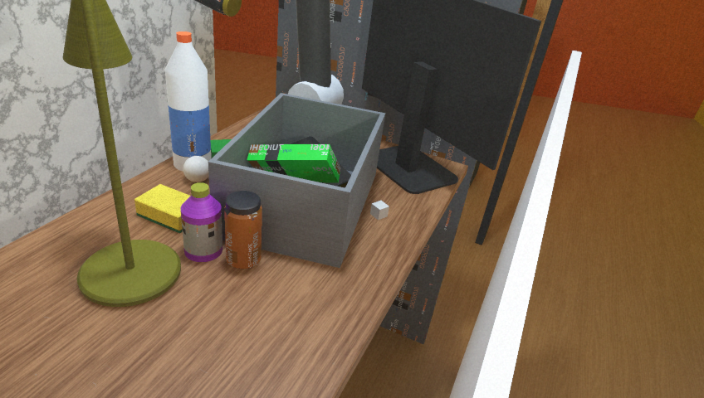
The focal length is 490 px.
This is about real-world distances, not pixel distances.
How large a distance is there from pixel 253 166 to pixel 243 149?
4.6 centimetres

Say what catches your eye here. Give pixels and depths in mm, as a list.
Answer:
- monitor (446,80): 1107 mm
- sponge (162,206): 955 mm
- block (379,210): 1059 mm
- bottle (188,103): 1060 mm

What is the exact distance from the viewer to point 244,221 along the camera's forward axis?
828 millimetres

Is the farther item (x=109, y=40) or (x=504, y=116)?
(x=504, y=116)

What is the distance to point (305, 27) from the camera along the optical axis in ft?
3.798

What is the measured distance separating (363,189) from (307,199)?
198 mm

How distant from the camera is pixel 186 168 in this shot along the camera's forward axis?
3.555 feet

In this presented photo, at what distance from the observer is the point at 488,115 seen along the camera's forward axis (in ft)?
3.370

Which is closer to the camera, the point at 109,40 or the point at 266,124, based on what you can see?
the point at 109,40

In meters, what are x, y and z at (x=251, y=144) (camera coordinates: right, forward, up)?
(-0.208, 1.014, 0.113)

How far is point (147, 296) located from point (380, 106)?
89.2 centimetres

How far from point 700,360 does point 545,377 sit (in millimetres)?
687

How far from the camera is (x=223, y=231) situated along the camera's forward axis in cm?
94.1

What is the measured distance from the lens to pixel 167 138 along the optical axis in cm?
147.9

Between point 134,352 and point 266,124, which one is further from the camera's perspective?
point 266,124

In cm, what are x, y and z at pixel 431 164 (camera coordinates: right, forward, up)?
(21.2, 130.5, 9.2)

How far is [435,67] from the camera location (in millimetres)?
1127

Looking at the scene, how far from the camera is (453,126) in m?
1.119
